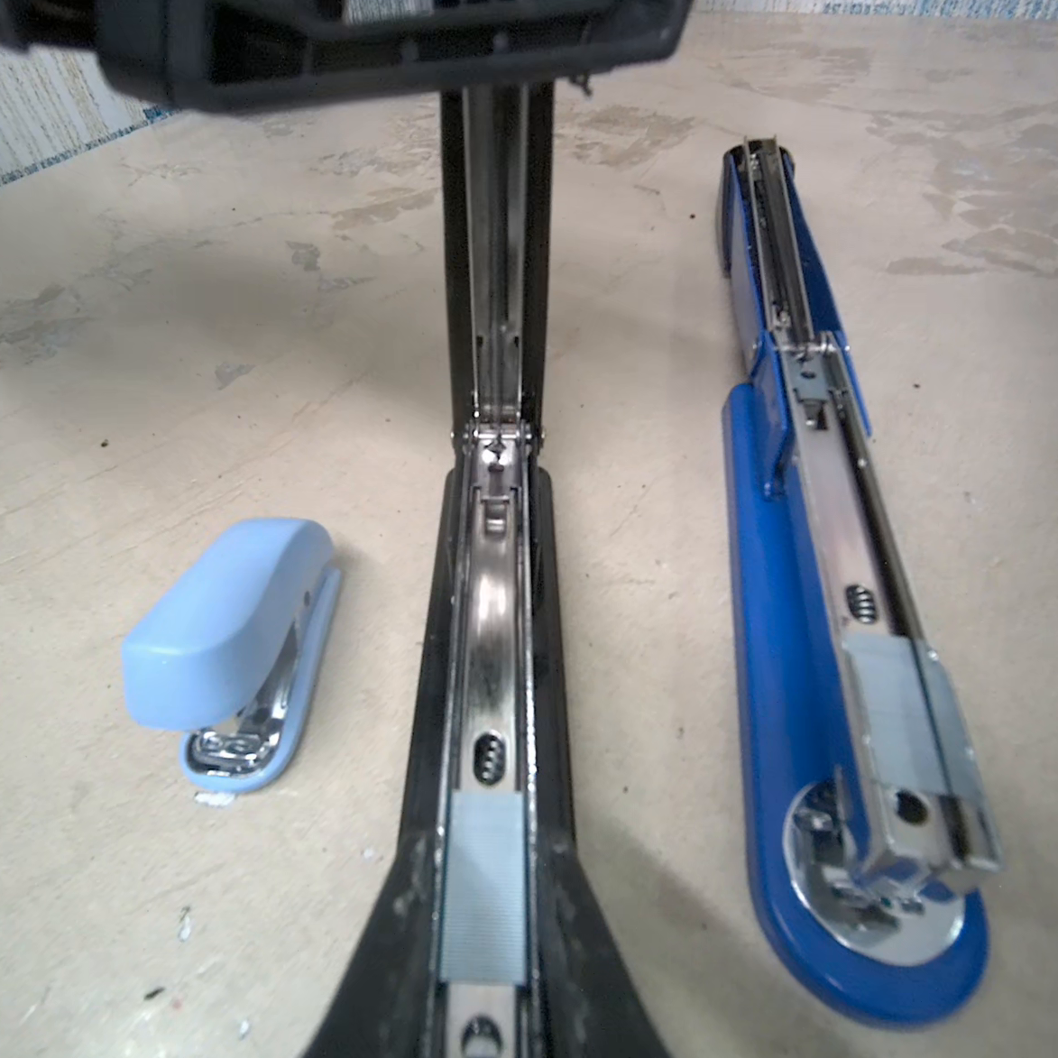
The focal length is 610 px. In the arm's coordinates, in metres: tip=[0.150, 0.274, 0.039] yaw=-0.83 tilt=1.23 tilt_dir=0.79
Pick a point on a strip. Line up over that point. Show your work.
Strip: at (892, 710)
Spot straight below the gripper: (477, 876)
Gap right in the picture ≈ 0.071 m
Gap up in the picture ≈ 0.022 m
Picture right, in the arm's axes = (cos(yaw), sin(yaw)) = (cos(-0.83), sin(-0.83)) = (0.675, -0.738)
Picture up, in the arm's axes = (-sin(yaw), cos(yaw)) = (0.738, 0.675)
Move = gap right × picture right + gap up × picture up = 0.071 × (0.675, -0.738) + 0.022 × (0.738, 0.675) = (0.064, -0.038) m
Target = tip + move = (0.150, 0.274) + (0.064, -0.038) = (0.214, 0.236) m
Distance to move = √(0.064² + (-0.038)²) = 0.074 m
Lined up to begin with (within 0.02 m)? 0.074 ≥ 0.02, so no
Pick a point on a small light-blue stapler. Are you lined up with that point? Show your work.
Small light-blue stapler: at (229, 633)
Spot straight below the gripper: (477, 876)
Gap right in the picture ≈ -0.049 m
Gap up in the picture ≈ 0.042 m
Picture right, in the arm's axes = (cos(yaw), sin(yaw)) = (cos(-0.83), sin(-0.83)) = (0.675, -0.738)
Picture up, in the arm's axes = (-sin(yaw), cos(yaw)) = (0.738, 0.675)
Move = gap right × picture right + gap up × picture up = -0.049 × (0.675, -0.738) + 0.042 × (0.738, 0.675) = (-0.002, 0.065) m
Target = tip + move = (0.150, 0.274) + (-0.002, 0.065) = (0.148, 0.339) m
Distance to move = √((-0.002)² + 0.065²) = 0.065 m
Lined up (within 0.02 m)? 0.065 ≥ 0.02, so no
